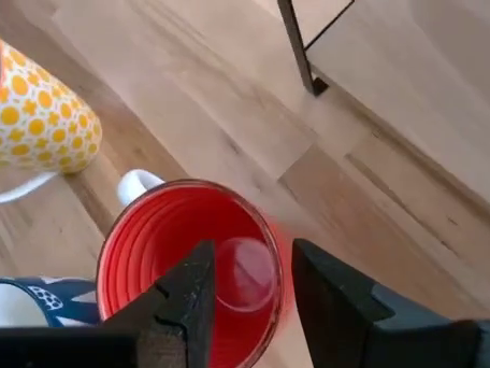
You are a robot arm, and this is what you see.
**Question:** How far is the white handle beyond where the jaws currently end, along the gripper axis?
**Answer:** 8.6 cm

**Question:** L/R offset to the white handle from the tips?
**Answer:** Left 5.9 cm

